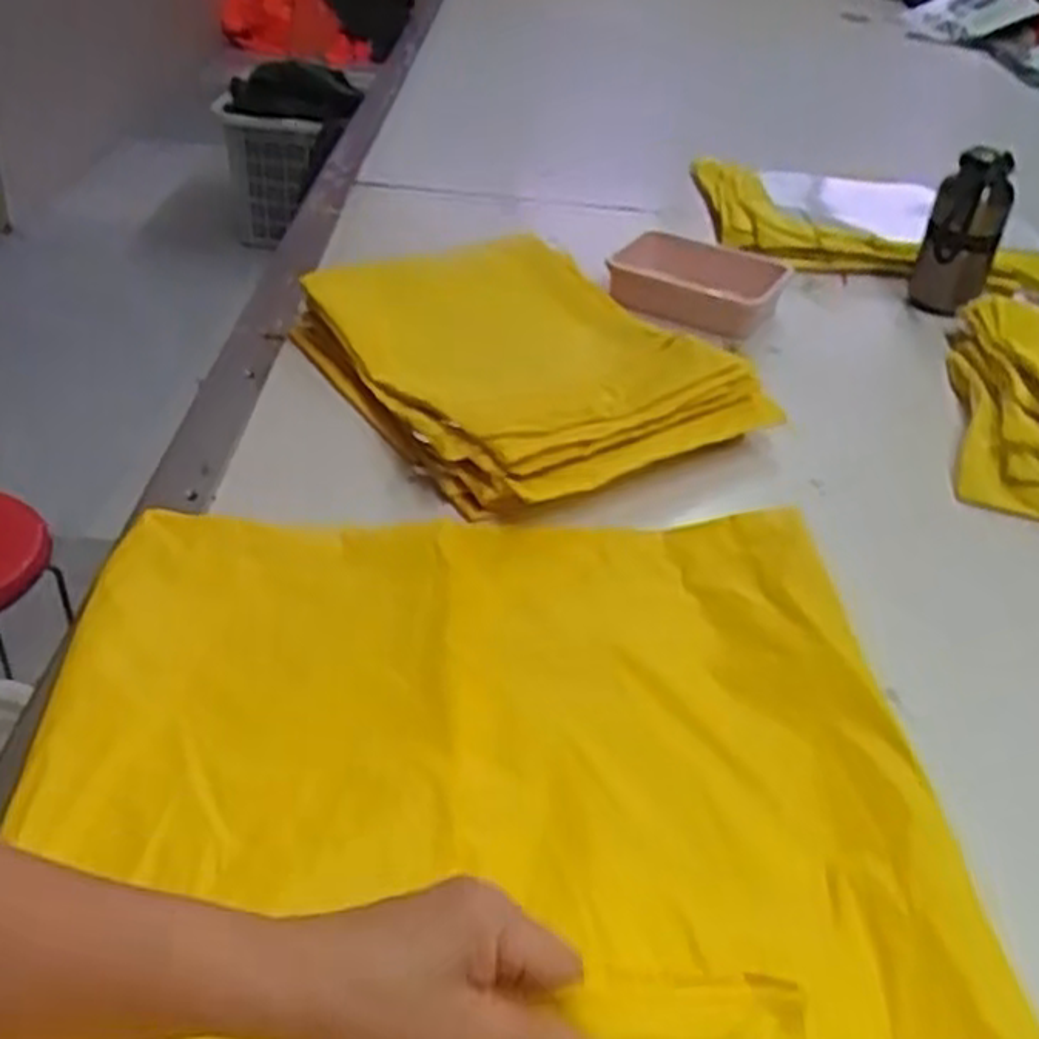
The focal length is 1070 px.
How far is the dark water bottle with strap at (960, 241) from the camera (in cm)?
119.7
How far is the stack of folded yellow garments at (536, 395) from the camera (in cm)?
95.5
